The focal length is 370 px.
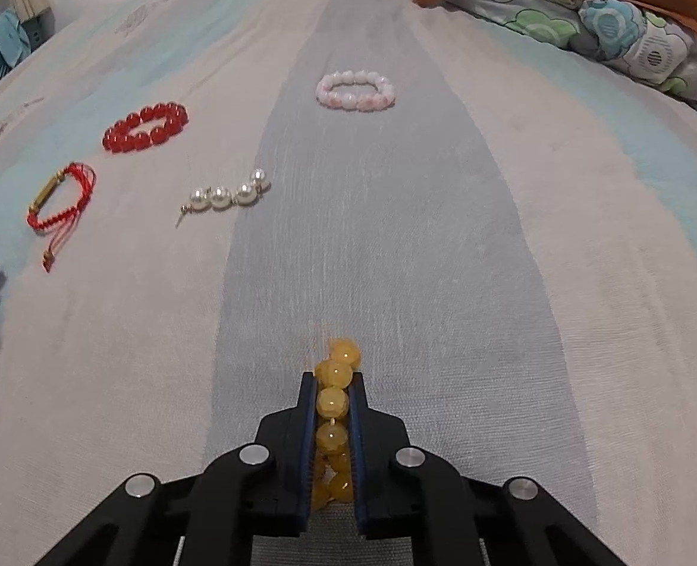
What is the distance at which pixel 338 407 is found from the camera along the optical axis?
0.325 ft

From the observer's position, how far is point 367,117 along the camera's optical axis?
0.794 ft

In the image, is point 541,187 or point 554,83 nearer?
point 541,187

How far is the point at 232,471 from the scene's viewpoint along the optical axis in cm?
6.4

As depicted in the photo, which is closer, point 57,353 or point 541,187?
point 57,353

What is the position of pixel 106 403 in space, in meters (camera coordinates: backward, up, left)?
(-0.120, -0.048, 0.098)

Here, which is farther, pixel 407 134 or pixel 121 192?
pixel 407 134

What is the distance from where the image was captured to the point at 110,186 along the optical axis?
0.202 metres

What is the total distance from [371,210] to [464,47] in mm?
387

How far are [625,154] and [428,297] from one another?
25.4 centimetres

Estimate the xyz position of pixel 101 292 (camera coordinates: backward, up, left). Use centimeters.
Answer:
(-15.1, -0.4, 12.2)

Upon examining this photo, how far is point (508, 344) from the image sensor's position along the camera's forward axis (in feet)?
0.457

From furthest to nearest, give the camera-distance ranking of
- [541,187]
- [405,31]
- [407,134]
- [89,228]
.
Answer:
[405,31], [407,134], [541,187], [89,228]

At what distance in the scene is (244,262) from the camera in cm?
16.2

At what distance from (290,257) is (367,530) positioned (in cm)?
12.5

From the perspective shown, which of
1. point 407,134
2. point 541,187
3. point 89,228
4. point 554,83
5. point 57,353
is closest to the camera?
point 57,353

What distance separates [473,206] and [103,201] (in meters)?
0.224

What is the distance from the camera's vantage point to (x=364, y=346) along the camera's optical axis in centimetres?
13.9

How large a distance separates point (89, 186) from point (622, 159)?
0.407m

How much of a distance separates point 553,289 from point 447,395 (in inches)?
3.04

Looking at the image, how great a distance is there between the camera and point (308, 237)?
0.171 meters

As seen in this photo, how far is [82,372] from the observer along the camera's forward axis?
4.99 inches

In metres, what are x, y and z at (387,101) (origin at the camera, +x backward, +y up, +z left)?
(-0.250, 0.136, -0.030)
